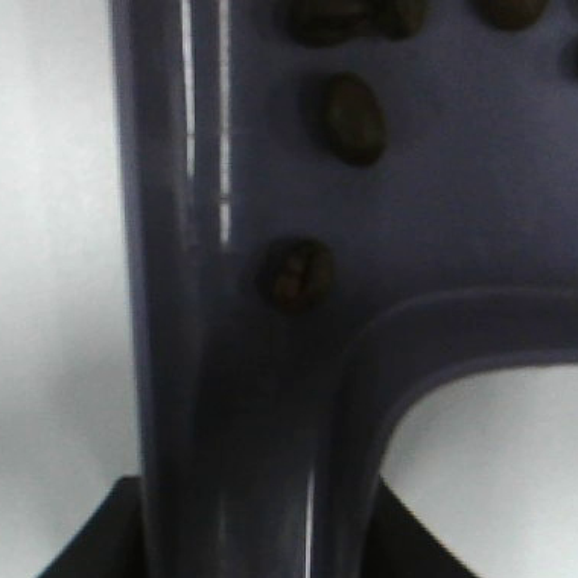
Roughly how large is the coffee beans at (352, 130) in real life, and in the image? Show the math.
Physical span ≈ 1.1 cm
Opposite edges: (352, 75), (352, 163)
Apparent span = 163 - 75 = 88 px
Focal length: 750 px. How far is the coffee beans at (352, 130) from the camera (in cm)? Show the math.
Depth = focal length · physical span / apparent span = 750 · 1.1 / 88 = 9.4 cm
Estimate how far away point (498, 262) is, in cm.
11.1
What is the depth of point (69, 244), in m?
0.127
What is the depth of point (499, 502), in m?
0.147
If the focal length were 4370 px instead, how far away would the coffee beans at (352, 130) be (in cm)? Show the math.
Depth = focal length · physical span / apparent span = 4370 · 1.1 / 88 = 54.6 cm
